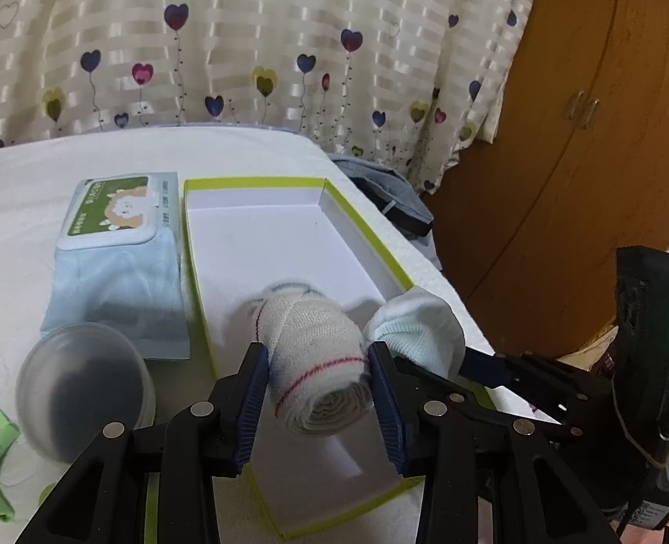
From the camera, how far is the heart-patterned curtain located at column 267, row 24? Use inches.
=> 19.0 inches
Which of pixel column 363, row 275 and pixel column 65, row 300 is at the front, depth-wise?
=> Pixel column 65, row 300
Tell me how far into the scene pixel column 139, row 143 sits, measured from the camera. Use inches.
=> 13.3 inches
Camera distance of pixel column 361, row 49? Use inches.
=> 24.9 inches
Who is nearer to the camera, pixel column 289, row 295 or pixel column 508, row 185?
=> Pixel column 289, row 295
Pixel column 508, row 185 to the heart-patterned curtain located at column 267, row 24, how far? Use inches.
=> 31.0 inches
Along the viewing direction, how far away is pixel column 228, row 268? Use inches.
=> 9.0 inches
